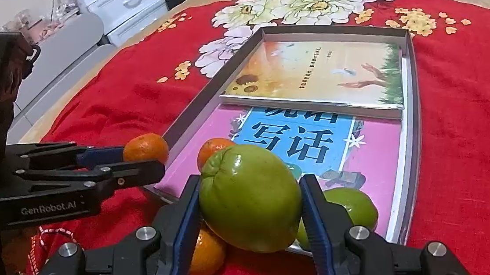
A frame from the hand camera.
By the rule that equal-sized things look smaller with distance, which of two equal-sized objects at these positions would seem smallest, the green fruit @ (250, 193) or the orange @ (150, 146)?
The orange

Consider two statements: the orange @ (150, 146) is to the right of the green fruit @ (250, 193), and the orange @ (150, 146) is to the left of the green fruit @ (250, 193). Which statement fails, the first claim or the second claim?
The first claim

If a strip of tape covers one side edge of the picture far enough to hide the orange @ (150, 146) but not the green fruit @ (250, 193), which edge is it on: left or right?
Left

